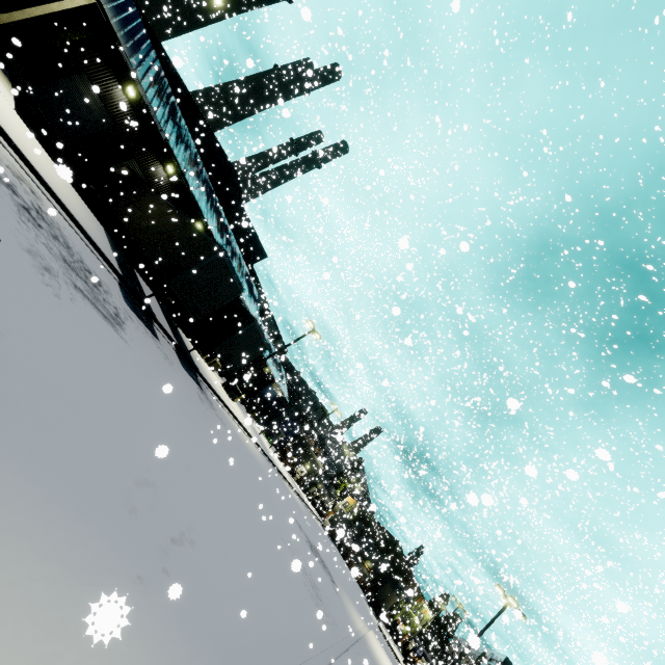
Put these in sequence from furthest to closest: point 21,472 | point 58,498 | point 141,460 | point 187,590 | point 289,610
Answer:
1. point 289,610
2. point 141,460
3. point 187,590
4. point 58,498
5. point 21,472

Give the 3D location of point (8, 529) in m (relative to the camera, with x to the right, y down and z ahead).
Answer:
(-3.00, 1.82, 3.08)

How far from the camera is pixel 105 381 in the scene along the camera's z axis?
279 inches

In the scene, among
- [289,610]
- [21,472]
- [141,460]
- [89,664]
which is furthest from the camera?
[289,610]

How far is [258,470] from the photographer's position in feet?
71.5

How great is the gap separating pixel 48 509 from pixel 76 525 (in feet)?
1.41

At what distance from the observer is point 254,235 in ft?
109

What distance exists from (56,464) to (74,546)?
1.05 m

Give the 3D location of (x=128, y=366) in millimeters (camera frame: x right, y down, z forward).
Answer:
(-5618, 929, 9148)

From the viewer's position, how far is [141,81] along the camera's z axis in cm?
1748

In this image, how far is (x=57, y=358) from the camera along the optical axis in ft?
18.9

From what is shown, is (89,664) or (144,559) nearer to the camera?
(89,664)

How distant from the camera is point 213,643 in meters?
5.14

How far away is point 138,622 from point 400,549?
73.1 m

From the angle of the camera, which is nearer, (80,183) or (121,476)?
(121,476)

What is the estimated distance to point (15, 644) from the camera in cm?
258

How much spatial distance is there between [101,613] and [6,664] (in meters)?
2.11

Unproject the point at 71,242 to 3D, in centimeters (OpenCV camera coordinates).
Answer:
(-873, -300, 1111)

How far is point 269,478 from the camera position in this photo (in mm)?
25078

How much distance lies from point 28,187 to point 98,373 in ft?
25.0

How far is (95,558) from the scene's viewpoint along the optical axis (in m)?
3.87

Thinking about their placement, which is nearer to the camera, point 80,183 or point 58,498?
point 58,498

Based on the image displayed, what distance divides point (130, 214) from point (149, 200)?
1.54 meters
